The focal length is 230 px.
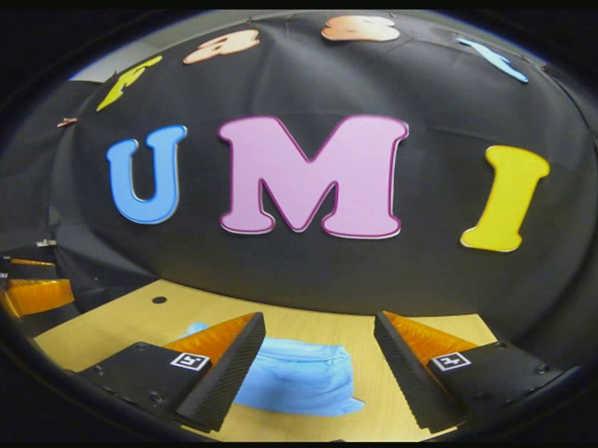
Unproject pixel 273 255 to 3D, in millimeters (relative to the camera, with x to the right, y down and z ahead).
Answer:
(-60, 83, 520)

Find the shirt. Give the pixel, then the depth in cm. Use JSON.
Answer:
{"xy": [297, 384], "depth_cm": 35.2}

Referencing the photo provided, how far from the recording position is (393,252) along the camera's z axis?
45.6 cm

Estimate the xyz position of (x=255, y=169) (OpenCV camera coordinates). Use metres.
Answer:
(-0.089, -0.124, 0.436)

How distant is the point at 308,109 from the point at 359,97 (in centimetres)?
10.0

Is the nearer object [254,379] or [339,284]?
[254,379]

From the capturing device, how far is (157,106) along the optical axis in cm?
40.9

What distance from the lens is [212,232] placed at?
0.519 meters

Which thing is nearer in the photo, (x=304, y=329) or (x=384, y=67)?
(x=384, y=67)

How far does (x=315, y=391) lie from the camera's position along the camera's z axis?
0.332 meters

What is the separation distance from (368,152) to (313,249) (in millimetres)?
259

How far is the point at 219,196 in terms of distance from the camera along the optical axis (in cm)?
47.3

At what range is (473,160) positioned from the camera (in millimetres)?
338

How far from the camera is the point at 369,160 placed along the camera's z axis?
0.391 metres

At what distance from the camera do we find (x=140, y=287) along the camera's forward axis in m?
0.691

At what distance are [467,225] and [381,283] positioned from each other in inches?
10.04

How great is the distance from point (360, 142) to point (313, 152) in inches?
3.57
